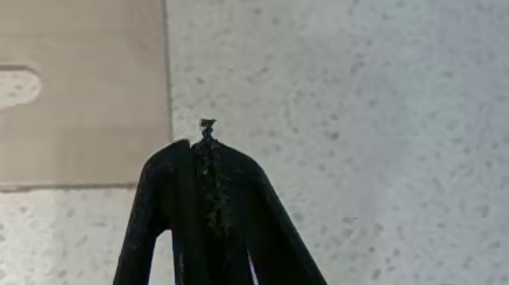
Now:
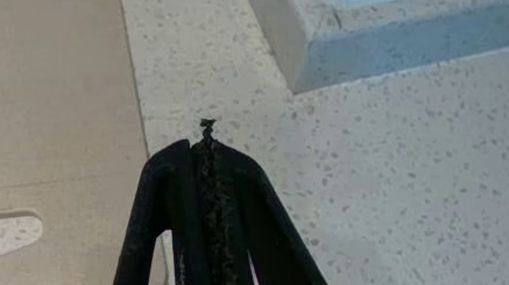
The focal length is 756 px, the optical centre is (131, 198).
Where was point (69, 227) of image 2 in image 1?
[70, 89]
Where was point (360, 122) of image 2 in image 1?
[403, 8]
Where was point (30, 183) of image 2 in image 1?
[31, 34]
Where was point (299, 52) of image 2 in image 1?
out of view
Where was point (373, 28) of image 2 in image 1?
out of view
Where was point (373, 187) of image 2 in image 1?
[405, 83]
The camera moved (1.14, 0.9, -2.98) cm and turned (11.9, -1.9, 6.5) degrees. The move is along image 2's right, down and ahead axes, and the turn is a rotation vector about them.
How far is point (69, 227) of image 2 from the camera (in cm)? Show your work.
Same point in image 1: (70, 89)
Lens distortion: small
Without the rotation = (70, 89) rotated by (-11.9, 1.9, -6.5) degrees = (93, 253)
Shift in y = 253 − 227 = 26 px
Pixels from centre = 253 − 198 = 55 px
Depth = (focal length × move down − pixels from centre × move ahead) / shift = (756 × 0.9 − 55 × (-2.98)) / 26 = (680.4 − (-163.9)) / 26 = 844.3 / 26 = 32.5 cm
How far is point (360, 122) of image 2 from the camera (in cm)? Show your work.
Same point in image 1: (403, 8)
Lens distortion: small
Without the rotation = (403, 8) rotated by (-11.9, 1.9, -6.5) degrees = (408, 137)
Shift in x = 408 − 360 = 48 px
Pixels from centre = 408 − 131 = 277 px
Depth = (focal length × move right − pixels from centre × move ahead) / shift = (756 × 1.14 − 277 × (-2.98)) / 48 = (861.84 − (-825.46)) / 48 = 1687.3 / 48 = 35.2 cm
